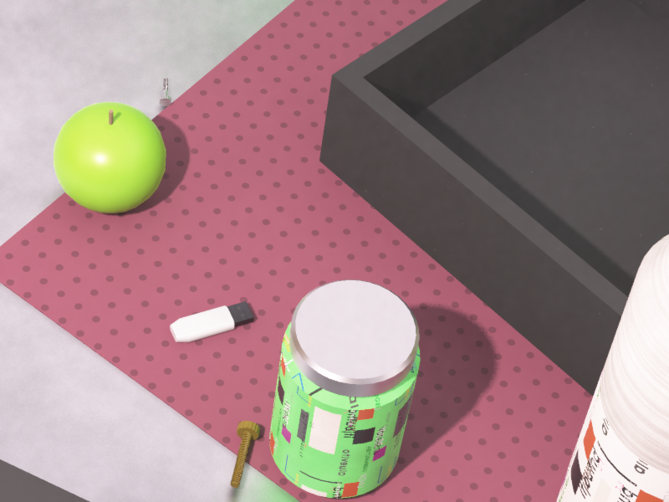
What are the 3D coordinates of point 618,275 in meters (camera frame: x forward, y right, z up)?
(1.213, 0.164, -0.014)

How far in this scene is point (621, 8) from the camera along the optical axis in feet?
4.427

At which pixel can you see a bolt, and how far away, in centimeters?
[247, 436], 111.4 centimeters

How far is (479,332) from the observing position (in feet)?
3.877

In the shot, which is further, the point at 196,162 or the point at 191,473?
the point at 196,162

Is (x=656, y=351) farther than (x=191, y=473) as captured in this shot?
No

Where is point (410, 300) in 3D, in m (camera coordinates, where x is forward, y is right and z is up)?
(1.191, 0.043, -0.028)

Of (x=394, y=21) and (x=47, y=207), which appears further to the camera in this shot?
(x=394, y=21)

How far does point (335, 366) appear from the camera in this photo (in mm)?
1024

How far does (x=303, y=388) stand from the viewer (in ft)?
3.403

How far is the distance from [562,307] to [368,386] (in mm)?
162

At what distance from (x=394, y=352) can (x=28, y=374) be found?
0.722ft

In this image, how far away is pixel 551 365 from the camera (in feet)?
3.848

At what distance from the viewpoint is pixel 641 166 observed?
1.267 metres

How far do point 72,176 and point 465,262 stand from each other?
0.226m

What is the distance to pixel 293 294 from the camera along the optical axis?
3.887 ft

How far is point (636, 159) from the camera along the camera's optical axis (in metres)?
1.270

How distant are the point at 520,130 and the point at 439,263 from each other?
0.117 meters
